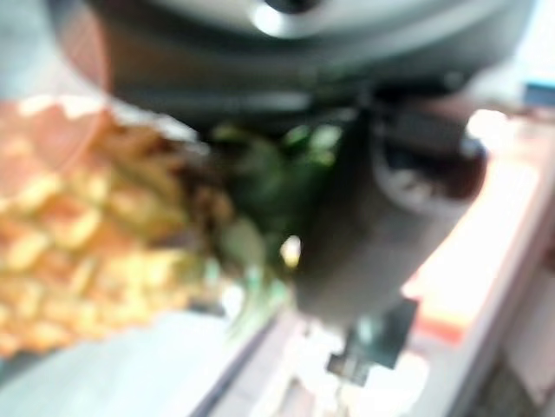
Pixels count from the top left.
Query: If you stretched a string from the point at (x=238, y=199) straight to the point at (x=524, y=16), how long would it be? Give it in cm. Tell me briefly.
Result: roughly 6.9 cm
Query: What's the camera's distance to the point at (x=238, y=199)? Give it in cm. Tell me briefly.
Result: It's 7.7 cm away.
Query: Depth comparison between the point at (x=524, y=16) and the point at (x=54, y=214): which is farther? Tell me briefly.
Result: It's the point at (x=54, y=214).
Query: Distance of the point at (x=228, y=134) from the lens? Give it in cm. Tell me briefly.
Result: It's roughly 7.2 cm from the lens.
